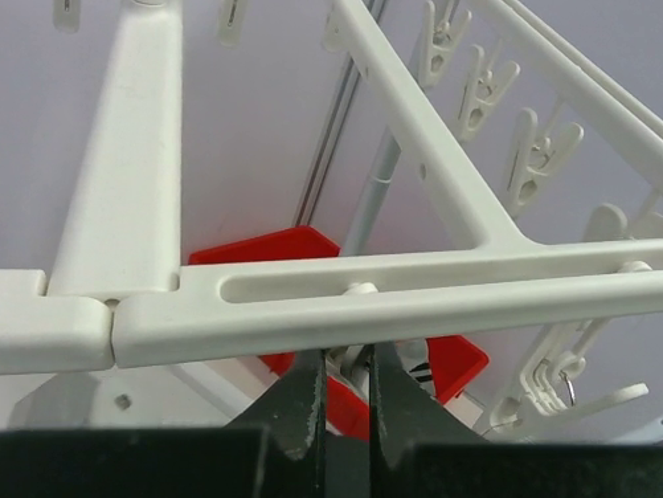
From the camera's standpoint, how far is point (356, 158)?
0.992m

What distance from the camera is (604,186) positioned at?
743mm

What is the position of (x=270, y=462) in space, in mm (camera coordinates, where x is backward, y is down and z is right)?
(-40, 17, -5)

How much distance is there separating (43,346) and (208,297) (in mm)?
29

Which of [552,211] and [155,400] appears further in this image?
[552,211]

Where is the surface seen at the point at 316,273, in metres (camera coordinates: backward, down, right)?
(-0.109, 0.005, -0.003)

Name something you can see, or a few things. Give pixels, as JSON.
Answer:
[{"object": "hanger", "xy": [428, 301]}]

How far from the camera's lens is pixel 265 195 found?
96.7cm

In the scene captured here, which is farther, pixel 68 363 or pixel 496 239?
pixel 496 239

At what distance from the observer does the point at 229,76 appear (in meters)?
0.756

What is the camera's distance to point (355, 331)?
0.104 metres

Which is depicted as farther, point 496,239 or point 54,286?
point 496,239

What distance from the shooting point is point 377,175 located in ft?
1.491

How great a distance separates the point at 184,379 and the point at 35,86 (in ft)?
1.272

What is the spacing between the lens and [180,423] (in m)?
0.638

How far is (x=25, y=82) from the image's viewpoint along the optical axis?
1.798 feet

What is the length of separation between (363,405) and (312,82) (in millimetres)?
871

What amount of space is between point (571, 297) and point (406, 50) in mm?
828
